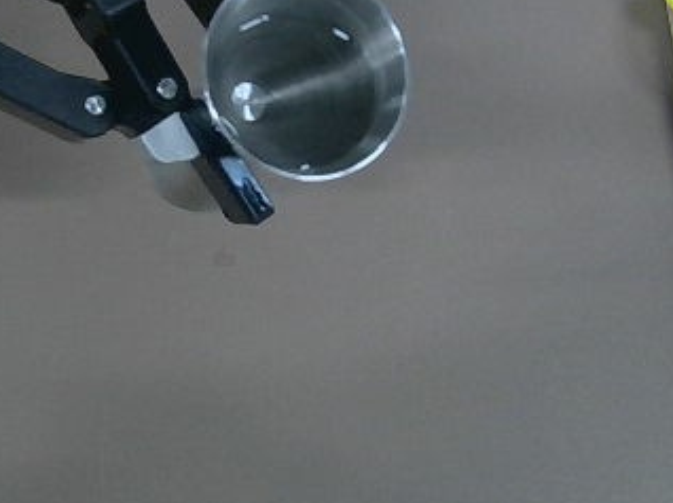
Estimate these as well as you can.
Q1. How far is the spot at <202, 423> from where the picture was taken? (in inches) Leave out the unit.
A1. 15.1

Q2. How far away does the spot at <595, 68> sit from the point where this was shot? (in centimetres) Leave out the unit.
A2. 46.3

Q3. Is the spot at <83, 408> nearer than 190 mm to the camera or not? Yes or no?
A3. No

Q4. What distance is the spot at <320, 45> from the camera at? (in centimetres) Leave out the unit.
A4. 23.7

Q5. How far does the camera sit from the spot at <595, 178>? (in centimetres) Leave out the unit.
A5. 44.7

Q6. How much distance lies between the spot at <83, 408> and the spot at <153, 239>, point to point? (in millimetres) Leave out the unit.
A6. 74

